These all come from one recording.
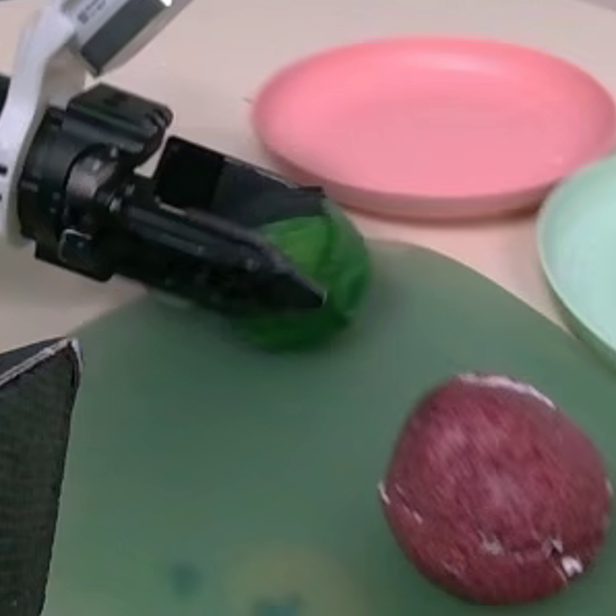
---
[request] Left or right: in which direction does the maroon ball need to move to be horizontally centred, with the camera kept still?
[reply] left
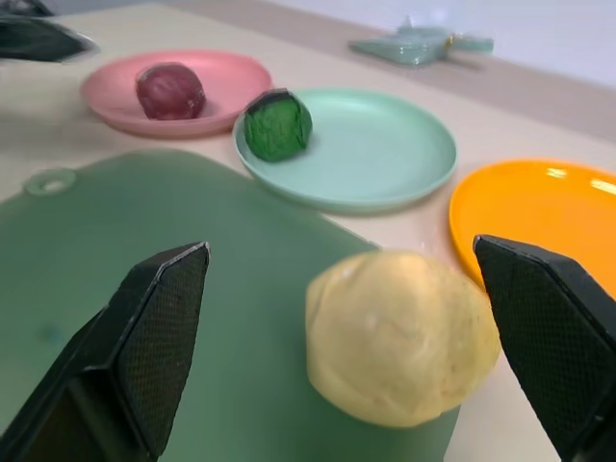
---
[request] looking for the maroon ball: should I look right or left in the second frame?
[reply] left
